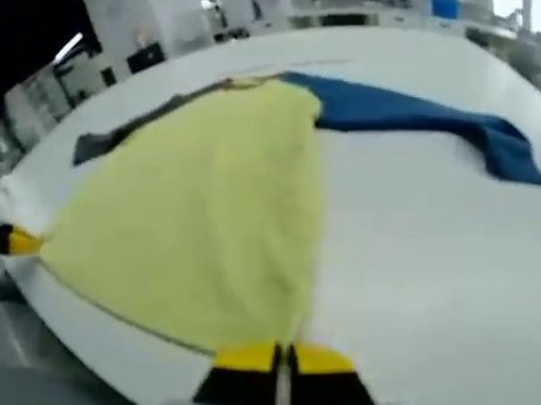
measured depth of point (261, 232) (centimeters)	17.2
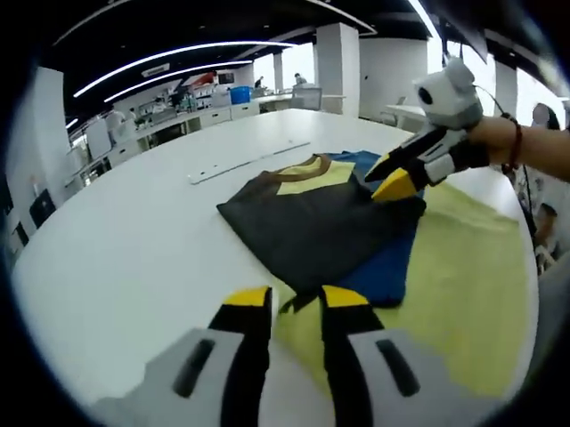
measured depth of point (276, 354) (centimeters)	10.2
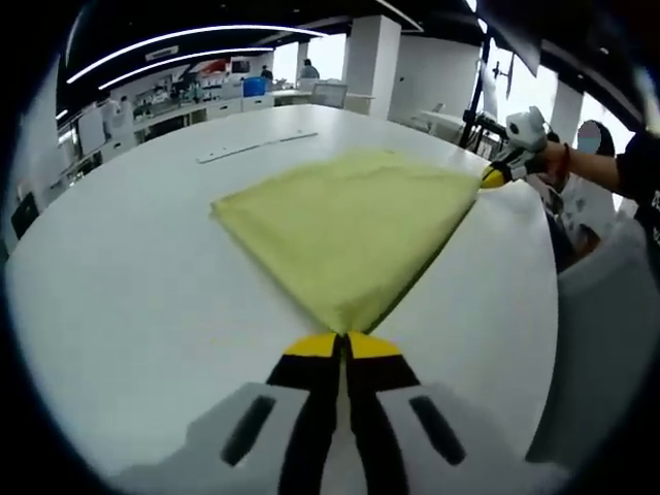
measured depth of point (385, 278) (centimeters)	16.7
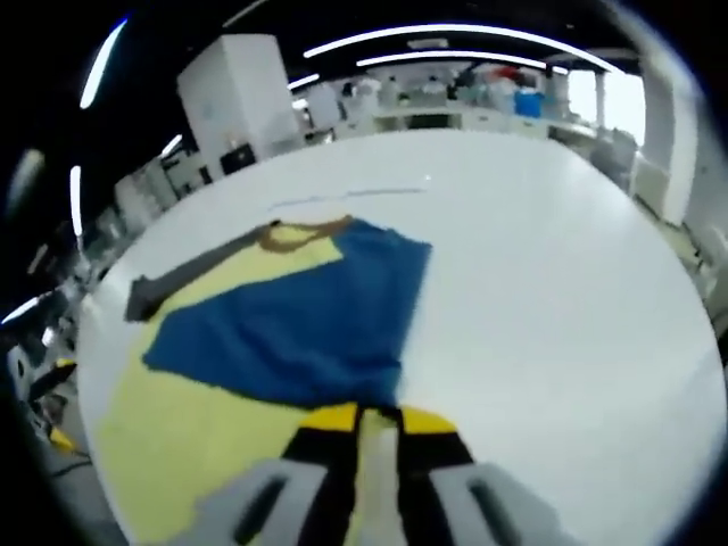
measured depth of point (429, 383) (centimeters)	12.9
